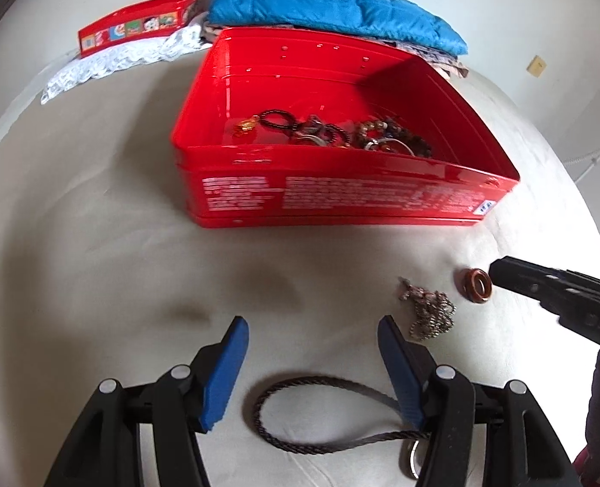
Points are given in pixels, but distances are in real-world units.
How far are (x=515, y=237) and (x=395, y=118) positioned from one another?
19.2cm

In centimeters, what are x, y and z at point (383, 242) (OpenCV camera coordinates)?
(5.9, -0.1, 18.1)

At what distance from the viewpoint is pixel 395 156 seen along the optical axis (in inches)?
5.02

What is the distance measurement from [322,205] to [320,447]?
141 millimetres

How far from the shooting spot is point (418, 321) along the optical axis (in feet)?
0.51

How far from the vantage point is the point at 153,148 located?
0.638 feet

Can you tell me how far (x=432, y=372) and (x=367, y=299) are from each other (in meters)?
0.09

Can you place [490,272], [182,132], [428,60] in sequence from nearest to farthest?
[182,132]
[490,272]
[428,60]

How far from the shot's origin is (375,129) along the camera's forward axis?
242 mm

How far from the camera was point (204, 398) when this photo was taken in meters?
0.06

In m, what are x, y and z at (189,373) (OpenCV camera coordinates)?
(-0.036, 0.041, 0.072)

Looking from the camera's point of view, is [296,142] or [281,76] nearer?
[296,142]

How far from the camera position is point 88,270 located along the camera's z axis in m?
0.14

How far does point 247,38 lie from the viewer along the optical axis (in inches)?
8.96

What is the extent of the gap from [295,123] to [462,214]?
6.57 inches

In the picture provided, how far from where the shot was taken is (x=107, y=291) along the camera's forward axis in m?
0.13

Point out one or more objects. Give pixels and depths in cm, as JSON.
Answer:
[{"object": "bed", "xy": [98, 242], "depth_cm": 14.7}]

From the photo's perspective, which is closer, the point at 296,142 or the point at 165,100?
the point at 296,142
